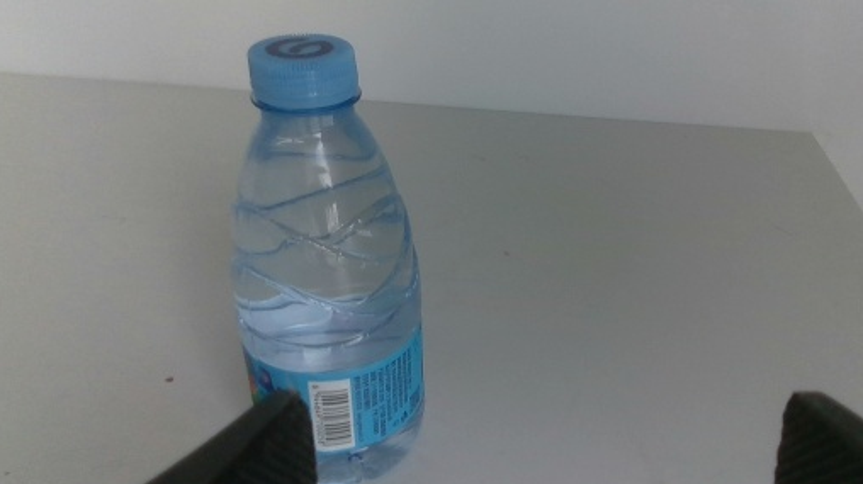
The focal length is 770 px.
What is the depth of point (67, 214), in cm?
46.6
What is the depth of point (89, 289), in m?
0.400
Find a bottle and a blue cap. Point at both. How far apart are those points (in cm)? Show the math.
Bottle: at (327, 265), depth: about 24.2 cm
Blue cap: at (303, 73), depth: about 21.4 cm
Difference across the image: about 5.4 cm
Depth difference = 24.2 - 21.4 = 2.8 cm
Total distance = sqrt(difference across the image^2 + depth difference^2) = sqrt(5.4^2 + 2.8^2) = 6.1 cm
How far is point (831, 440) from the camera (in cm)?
10.0
